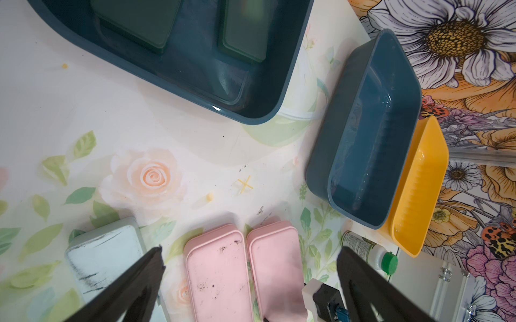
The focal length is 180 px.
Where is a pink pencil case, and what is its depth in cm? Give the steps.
Pixel: (215, 258)
Edge pixels: (188, 281), (248, 271)
Apparent size = sqrt((248 - 188)**2 + (281 - 271)**2) = 61 px
True size ~ 8.9 cm
Depth = focal length * true size / apparent size = 180 * 8.9 / 61 = 26.3 cm
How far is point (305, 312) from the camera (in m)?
0.361
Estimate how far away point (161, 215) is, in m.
0.243
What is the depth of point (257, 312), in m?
0.342
